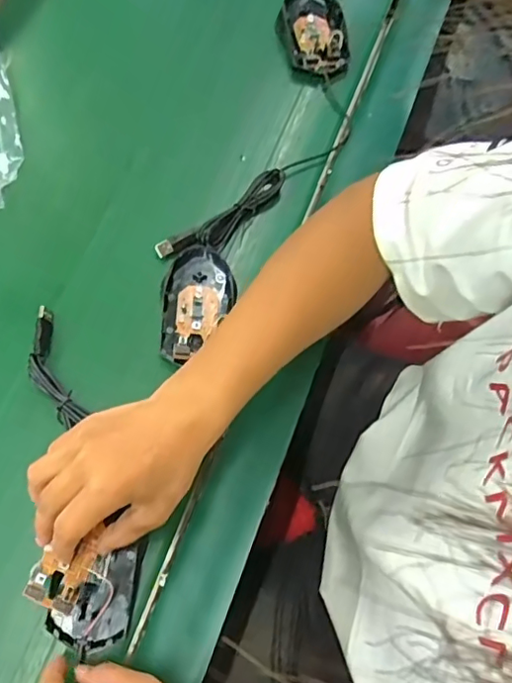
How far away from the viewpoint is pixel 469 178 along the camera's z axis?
36.6cm

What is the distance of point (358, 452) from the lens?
22.20 inches

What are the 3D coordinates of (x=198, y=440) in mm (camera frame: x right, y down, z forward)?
(-40, 67, 364)

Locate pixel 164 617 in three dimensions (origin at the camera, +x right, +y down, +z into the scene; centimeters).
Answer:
(-7.1, 21.0, 40.7)

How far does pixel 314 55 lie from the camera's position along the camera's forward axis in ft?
1.997

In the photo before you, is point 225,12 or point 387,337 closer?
point 387,337

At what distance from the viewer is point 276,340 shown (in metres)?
0.400

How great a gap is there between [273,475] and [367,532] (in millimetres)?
95

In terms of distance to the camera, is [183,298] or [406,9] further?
[406,9]

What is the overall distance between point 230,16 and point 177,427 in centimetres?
100.1

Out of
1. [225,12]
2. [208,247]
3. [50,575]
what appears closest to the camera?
[50,575]

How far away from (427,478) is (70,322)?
1.087ft

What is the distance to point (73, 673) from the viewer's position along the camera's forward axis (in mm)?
358

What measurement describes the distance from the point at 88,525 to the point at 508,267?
28.8 cm

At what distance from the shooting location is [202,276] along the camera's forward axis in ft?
1.665

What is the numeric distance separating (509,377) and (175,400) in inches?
8.26

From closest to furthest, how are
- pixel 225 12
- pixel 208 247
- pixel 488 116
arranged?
pixel 208 247
pixel 488 116
pixel 225 12

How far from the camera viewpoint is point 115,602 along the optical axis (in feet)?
1.292

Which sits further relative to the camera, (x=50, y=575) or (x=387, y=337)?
(x=387, y=337)

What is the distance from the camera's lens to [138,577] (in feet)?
1.312

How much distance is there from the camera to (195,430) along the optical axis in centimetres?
36.3

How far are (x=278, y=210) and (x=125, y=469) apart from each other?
1.046 ft

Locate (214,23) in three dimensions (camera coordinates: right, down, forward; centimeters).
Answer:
(-9.0, -61.5, 113.0)
